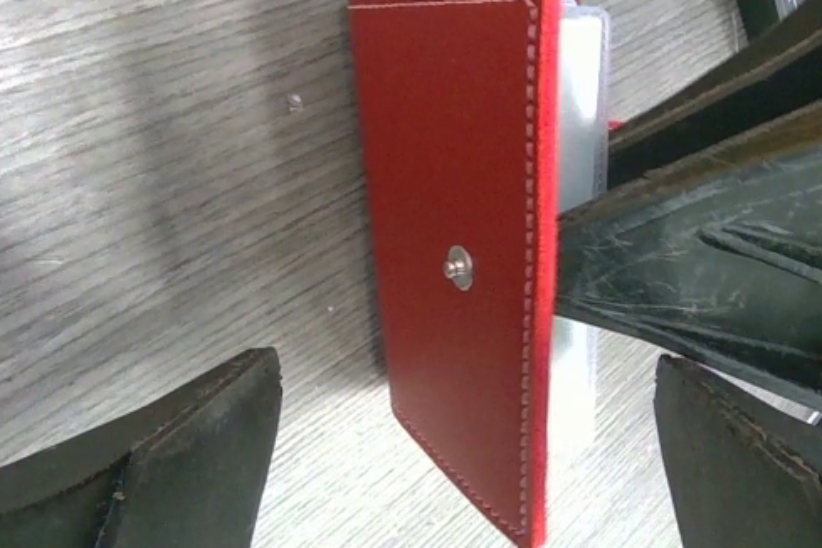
sensor-to-red cover seen at (454, 41) distance = 13.3 cm
